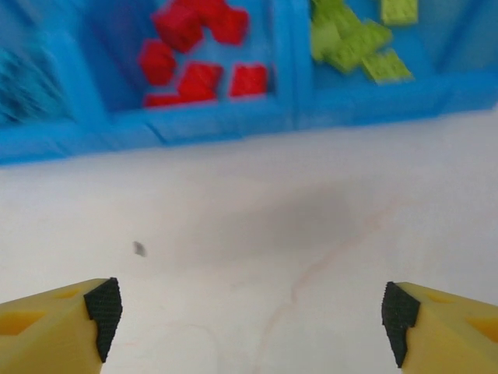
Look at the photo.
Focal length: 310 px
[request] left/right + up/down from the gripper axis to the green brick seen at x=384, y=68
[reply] Right: 12.3 cm and up: 4.4 cm
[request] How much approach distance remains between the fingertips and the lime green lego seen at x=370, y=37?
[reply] Approximately 26.5 cm
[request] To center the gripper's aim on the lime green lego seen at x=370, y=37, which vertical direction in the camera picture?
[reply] Up
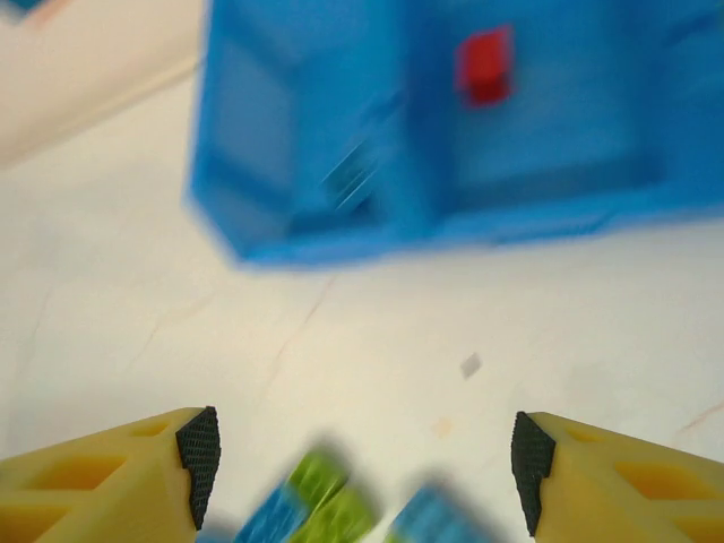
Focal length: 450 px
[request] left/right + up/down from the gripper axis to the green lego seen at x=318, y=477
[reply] Left: 3.3 cm and down: 20.8 cm
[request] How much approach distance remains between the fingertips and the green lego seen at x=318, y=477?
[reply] Approximately 15.2 cm
